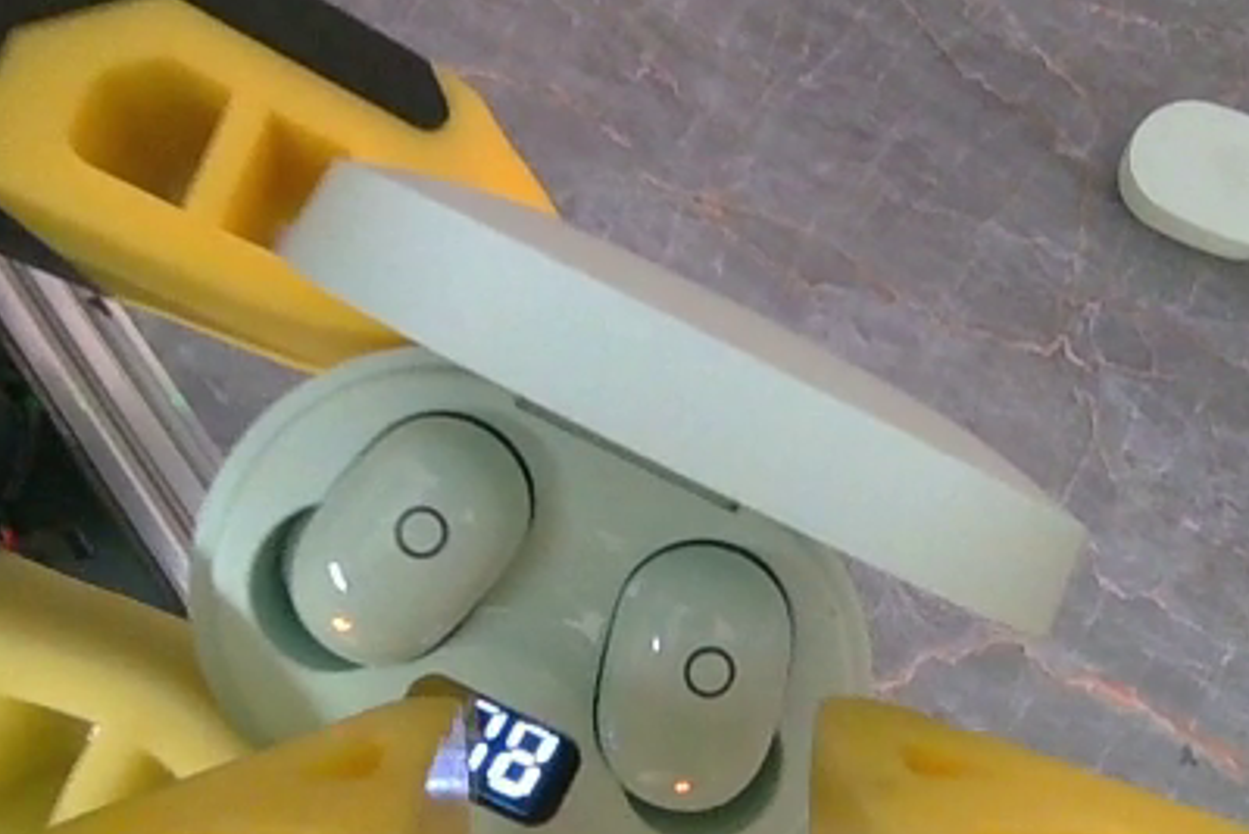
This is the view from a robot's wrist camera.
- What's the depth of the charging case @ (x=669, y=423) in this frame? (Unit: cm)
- 7.1 cm.
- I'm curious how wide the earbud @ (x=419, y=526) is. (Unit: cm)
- 1.5 cm.
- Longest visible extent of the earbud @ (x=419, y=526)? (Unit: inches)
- 0.9 in.
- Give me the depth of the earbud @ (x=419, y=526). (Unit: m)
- 0.096 m.
